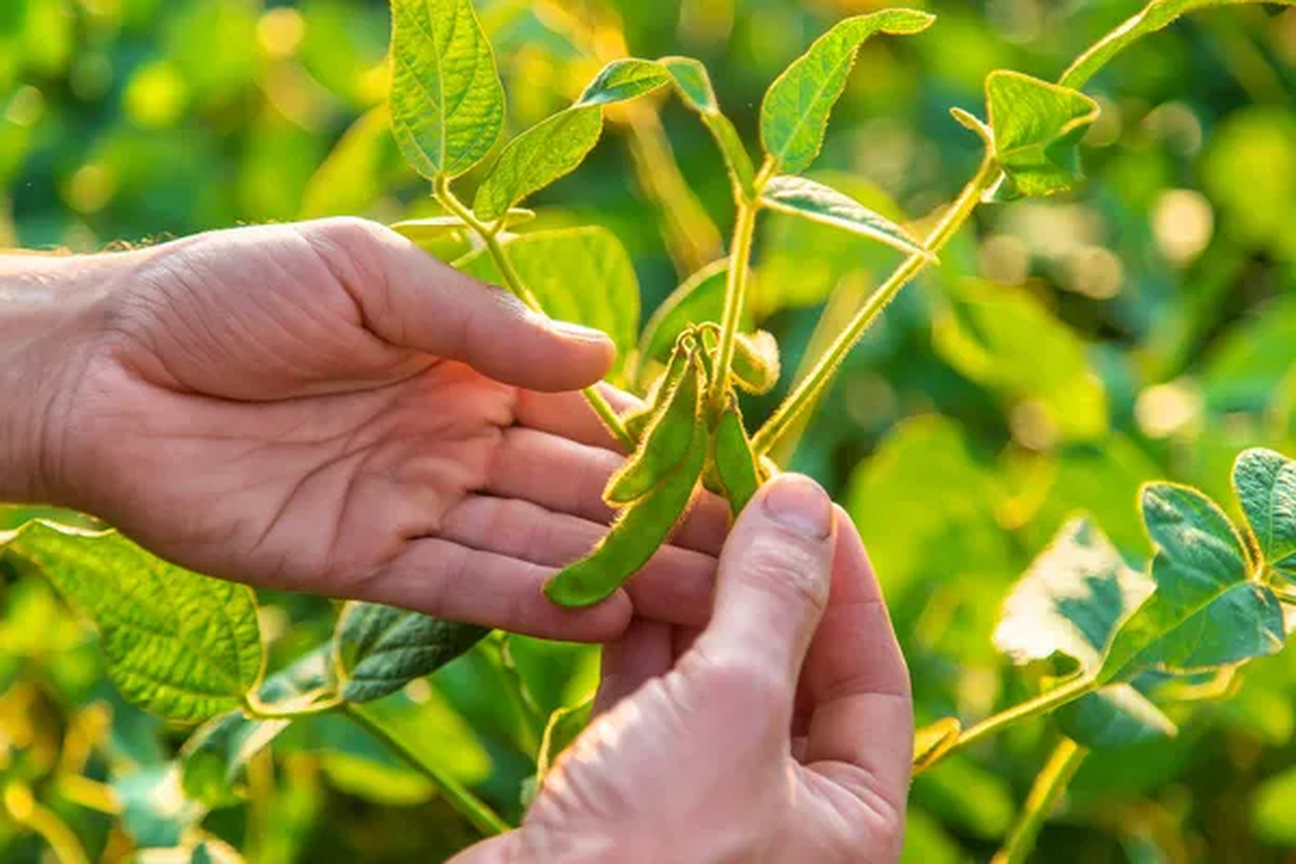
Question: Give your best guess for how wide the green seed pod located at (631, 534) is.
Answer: 1.1 cm.

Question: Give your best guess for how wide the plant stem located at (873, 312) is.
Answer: 0.4 cm.

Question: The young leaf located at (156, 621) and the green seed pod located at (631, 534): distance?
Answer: 13.1 cm.

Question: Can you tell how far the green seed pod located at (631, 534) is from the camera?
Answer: 58.5 cm.

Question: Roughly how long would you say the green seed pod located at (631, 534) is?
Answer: 5.0 cm.

